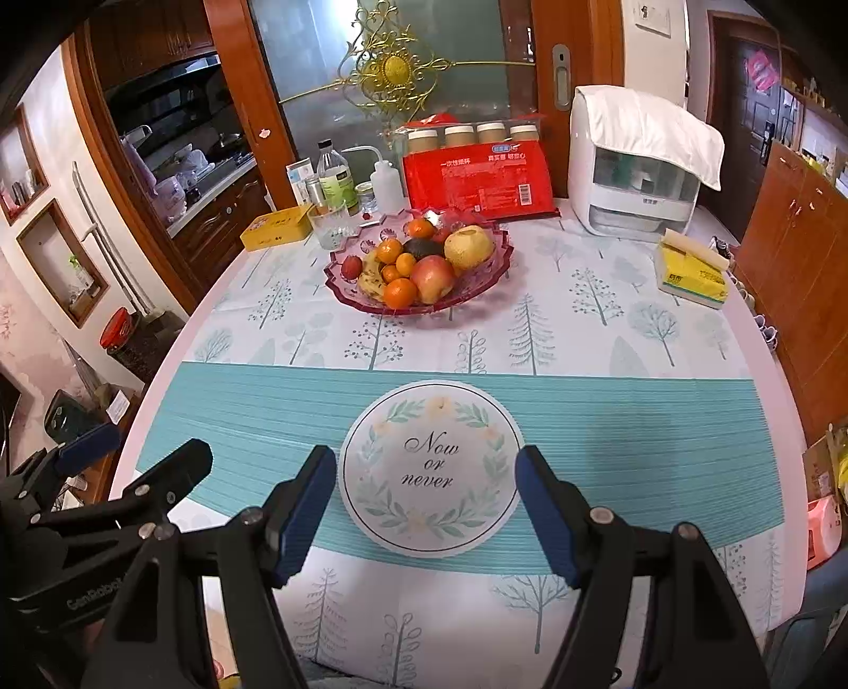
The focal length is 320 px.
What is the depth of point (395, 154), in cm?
67.4
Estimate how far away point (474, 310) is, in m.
0.456
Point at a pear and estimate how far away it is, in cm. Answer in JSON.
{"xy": [469, 247], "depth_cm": 41.4}
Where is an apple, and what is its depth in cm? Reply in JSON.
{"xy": [432, 279], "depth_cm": 42.5}
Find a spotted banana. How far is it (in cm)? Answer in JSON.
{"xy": [371, 281], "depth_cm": 44.9}
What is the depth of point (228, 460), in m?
0.363
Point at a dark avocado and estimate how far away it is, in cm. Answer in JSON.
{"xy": [421, 248], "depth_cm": 48.1}
